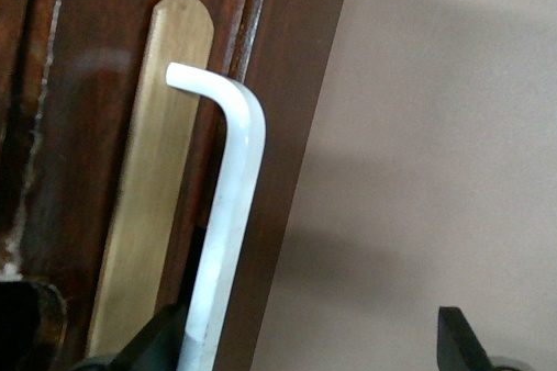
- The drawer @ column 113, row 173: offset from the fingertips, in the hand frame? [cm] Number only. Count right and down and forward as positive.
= [-5.5, -6.4, -3.7]
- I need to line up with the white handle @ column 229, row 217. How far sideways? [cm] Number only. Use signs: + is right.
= -2.3
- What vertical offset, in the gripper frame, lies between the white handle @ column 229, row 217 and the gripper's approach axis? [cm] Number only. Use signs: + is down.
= -5.1
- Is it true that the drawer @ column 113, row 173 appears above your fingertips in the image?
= yes
